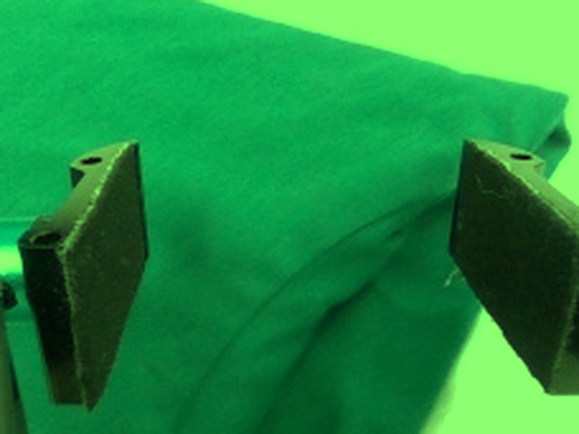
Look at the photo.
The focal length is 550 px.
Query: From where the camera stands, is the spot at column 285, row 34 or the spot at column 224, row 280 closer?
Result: spot at column 224, row 280
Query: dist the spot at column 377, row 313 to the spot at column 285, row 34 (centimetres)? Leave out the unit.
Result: 9.6
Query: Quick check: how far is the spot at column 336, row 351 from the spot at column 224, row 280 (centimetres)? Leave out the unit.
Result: 3.2
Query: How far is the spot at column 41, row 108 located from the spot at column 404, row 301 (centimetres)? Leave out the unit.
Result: 12.9
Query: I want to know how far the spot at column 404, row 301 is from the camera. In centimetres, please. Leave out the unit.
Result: 13.9
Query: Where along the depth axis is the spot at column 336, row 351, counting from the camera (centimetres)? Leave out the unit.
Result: 13.5
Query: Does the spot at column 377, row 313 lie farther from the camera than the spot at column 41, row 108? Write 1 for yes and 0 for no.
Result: 0
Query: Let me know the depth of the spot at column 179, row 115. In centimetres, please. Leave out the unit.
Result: 17.2
